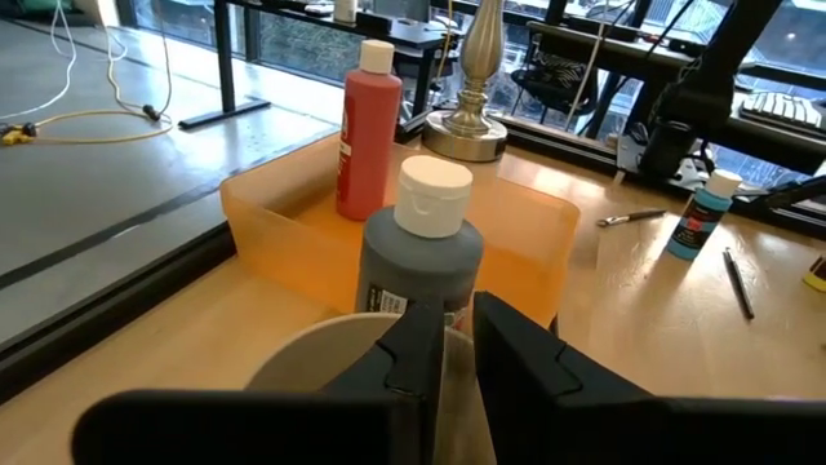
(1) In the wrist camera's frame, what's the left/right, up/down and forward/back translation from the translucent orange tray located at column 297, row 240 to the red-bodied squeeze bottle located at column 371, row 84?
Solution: right 44 mm, up 129 mm and forward 58 mm
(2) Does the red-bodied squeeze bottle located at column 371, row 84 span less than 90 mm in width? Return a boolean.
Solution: true
